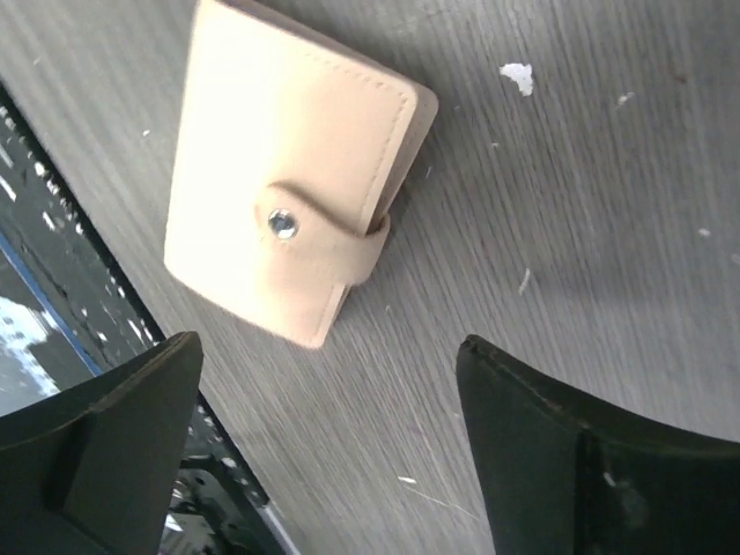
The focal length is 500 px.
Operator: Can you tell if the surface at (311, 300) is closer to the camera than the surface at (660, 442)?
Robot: No.
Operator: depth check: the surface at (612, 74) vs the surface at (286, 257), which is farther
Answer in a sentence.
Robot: Ranking the surface at (612, 74) and the surface at (286, 257) by depth, the farther comes out as the surface at (286, 257).
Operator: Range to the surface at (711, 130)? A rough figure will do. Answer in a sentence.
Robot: The camera is separated from the surface at (711, 130) by 133 millimeters.
